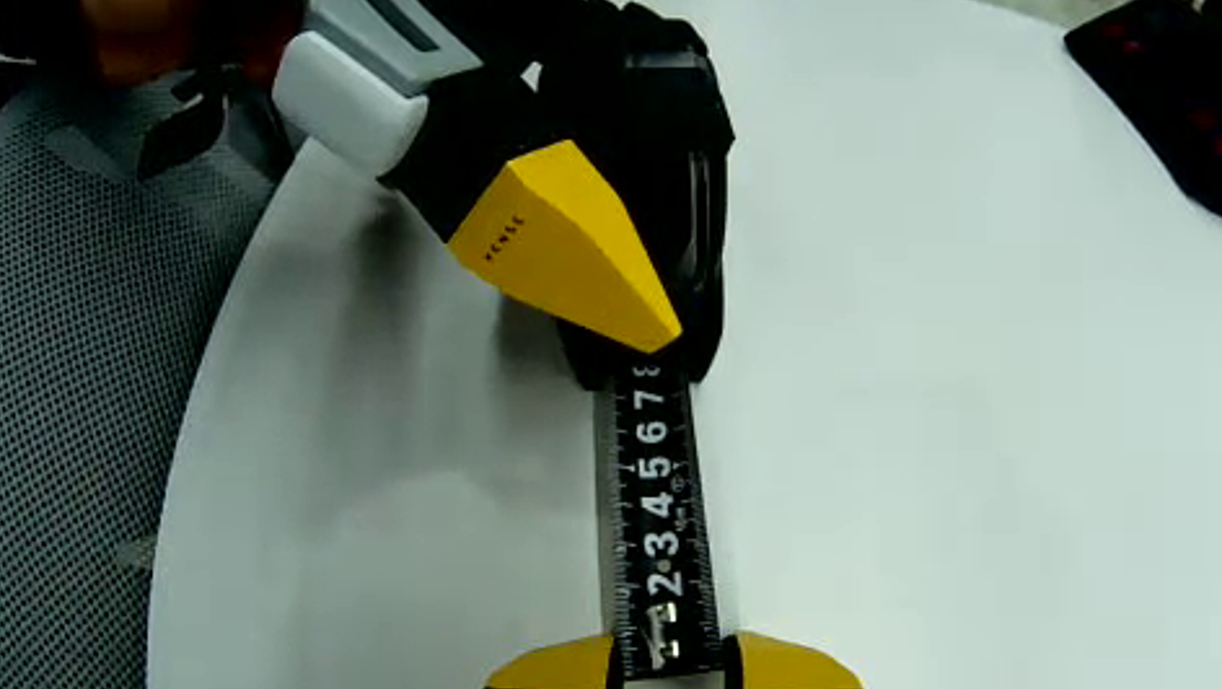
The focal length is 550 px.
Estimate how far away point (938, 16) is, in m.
0.336
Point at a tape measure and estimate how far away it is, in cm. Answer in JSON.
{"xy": [664, 617], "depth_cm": 11.1}
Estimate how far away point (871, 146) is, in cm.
22.7
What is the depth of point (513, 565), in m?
0.136
